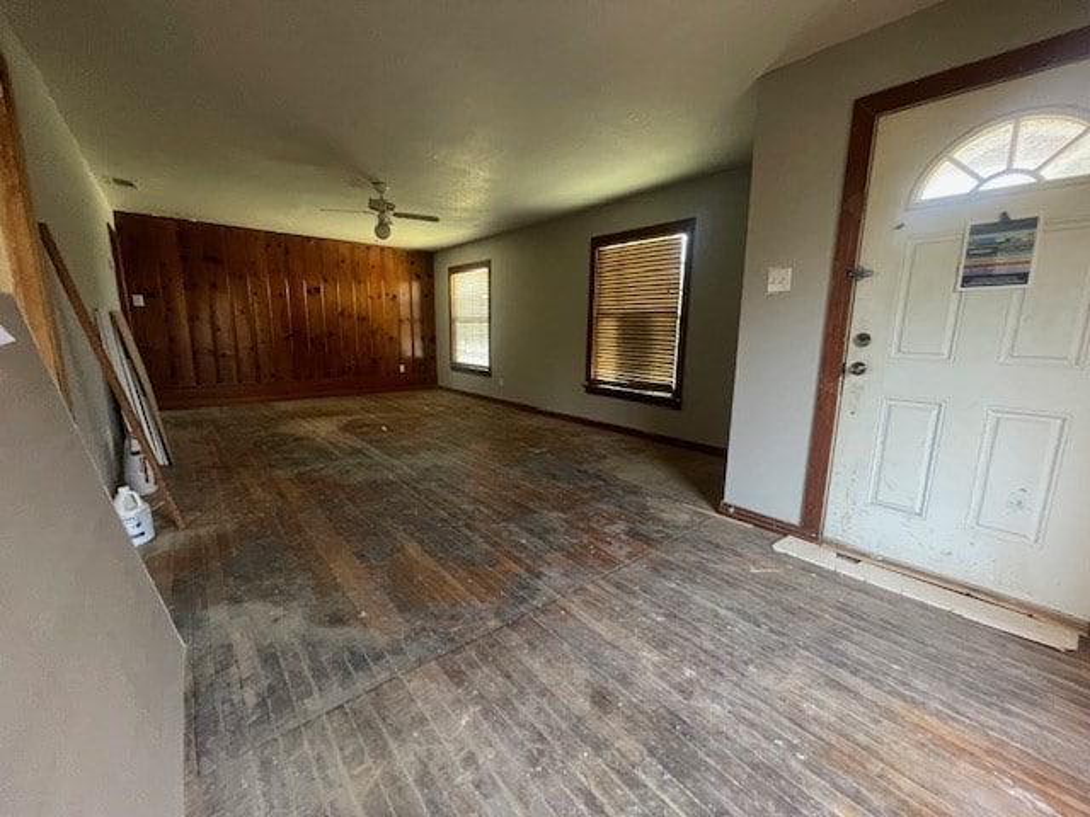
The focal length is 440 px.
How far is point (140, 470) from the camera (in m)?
2.88
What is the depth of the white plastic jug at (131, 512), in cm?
224.1
